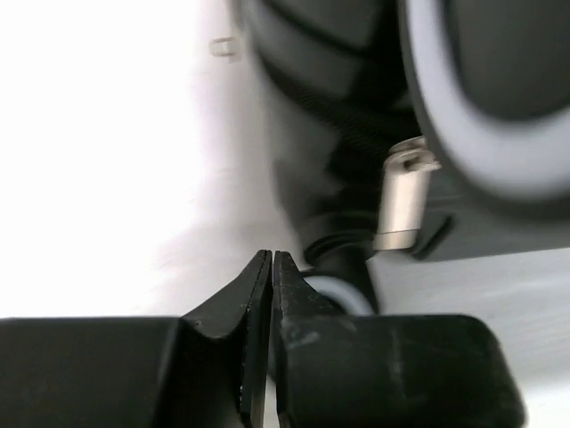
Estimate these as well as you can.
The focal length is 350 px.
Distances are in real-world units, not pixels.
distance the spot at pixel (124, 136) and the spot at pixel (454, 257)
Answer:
Roughly 23.6 centimetres in a straight line.
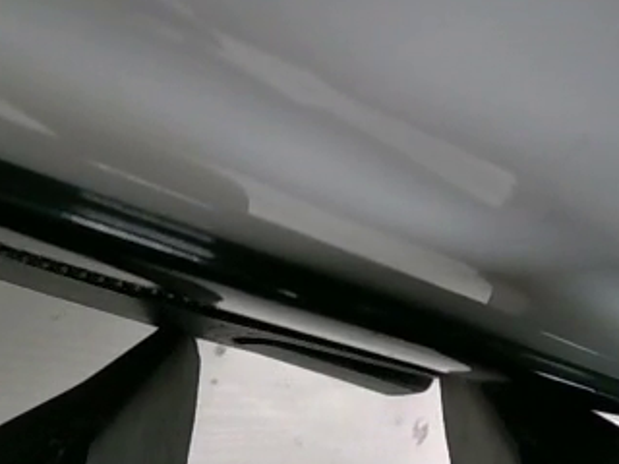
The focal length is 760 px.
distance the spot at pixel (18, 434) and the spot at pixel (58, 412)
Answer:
Roughly 0.8 centimetres in a straight line.
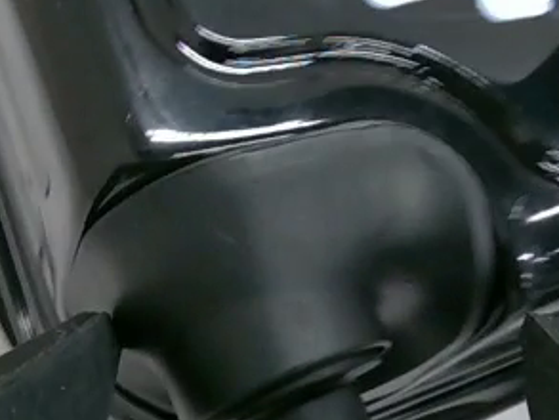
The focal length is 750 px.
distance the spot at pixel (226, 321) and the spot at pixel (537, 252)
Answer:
Roughly 7.0 centimetres in a straight line.
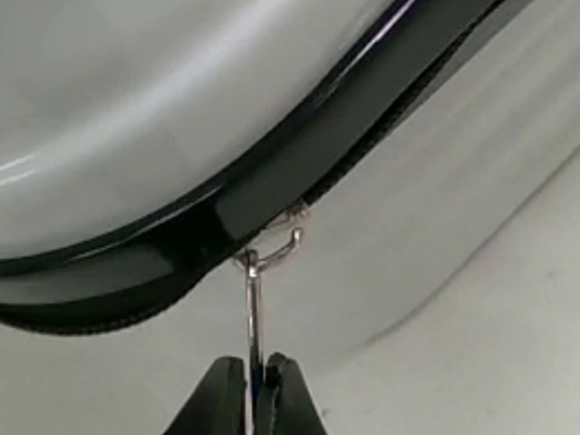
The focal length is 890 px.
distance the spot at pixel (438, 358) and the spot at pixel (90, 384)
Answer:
Roughly 11.3 centimetres in a straight line.
